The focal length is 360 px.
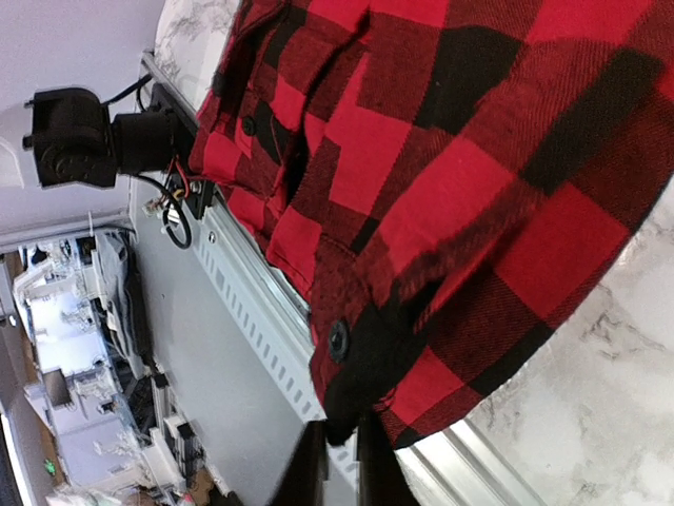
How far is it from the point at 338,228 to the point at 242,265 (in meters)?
0.135

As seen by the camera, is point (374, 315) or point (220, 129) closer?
point (374, 315)

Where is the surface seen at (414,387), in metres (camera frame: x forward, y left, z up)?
(0.137, -0.035, -0.055)

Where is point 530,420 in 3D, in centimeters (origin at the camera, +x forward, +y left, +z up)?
(12.0, -8.1, -6.8)

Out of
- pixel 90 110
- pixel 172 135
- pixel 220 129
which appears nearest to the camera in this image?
pixel 220 129

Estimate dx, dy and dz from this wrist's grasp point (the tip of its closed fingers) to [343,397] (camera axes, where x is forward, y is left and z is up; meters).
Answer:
(0.001, -0.003, 0.011)

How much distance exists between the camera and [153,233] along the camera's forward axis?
469 millimetres

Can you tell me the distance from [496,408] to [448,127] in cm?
11.3

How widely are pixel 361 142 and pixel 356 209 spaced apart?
2.7cm

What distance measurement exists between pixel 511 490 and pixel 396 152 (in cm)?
15.8

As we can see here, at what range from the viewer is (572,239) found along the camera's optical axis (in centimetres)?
9.1

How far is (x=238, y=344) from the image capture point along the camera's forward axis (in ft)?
1.006

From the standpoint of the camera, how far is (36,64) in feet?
1.105

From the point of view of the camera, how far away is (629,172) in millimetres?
74

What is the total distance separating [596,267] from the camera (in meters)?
0.087

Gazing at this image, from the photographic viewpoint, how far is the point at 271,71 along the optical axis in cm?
17.3

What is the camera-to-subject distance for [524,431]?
12.2 cm

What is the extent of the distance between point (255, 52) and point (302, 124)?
0.063 meters

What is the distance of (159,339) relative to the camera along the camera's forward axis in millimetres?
562

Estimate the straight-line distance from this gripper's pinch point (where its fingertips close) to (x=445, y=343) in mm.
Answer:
56

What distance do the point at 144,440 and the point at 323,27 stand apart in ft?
9.516

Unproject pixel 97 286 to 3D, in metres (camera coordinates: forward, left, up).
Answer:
(1.036, 0.768, -0.118)

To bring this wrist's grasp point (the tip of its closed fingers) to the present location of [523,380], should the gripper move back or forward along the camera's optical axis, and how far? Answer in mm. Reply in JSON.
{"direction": "forward", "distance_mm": 28}

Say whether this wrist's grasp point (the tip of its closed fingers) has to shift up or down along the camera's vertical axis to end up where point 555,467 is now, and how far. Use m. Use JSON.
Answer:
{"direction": "down", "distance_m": 0.038}

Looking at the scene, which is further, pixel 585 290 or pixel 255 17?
pixel 255 17

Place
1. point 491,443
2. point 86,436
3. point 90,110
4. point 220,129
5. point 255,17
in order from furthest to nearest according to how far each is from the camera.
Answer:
1. point 86,436
2. point 90,110
3. point 220,129
4. point 255,17
5. point 491,443
